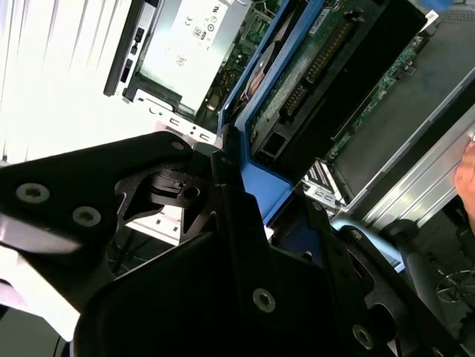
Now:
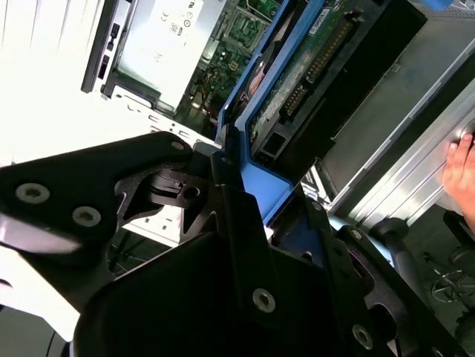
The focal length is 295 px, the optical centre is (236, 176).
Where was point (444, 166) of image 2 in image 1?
[457, 167]
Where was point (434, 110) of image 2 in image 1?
[454, 113]
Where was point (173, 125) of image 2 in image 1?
[194, 128]
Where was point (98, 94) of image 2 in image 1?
[120, 98]
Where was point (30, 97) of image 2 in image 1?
[45, 99]
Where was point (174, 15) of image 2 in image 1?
[198, 19]
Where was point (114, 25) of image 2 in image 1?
[139, 29]
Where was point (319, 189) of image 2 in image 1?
[334, 191]
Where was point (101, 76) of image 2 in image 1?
[123, 80]
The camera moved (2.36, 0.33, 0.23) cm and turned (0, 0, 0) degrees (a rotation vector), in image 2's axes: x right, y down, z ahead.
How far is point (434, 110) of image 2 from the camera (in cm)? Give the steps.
Match in image 1: (454, 113)
Lens distortion: small
With the camera's turn undone = (454, 113) rotated by (0, 0, 0) degrees = (454, 113)
Shift in x = 454 - 434 = 20 px
Pixels from centre = 454 - 236 = 218 px
Depth = (focal length * move right - pixels from centre * move ahead) / shift = (295 * 2.36 - 218 * 0.23) / 20 = (696.2 - 50.14) / 20 = 646.06 / 20 = 32.3 cm
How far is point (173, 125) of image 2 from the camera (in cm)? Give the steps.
Match in image 1: (194, 128)
Lens distortion: small
With the camera's turn undone = (194, 128) rotated by (0, 0, 0) degrees = (194, 128)
Shift in x = 194 - 173 = 21 px
Pixels from centre = 194 - 236 = -42 px
Depth = (focal length * move right - pixels from centre * move ahead) / shift = (295 * 2.36 - (-42) * 0.23) / 21 = (696.2 - (-9.66)) / 21 = 705.86 / 21 = 33.6 cm
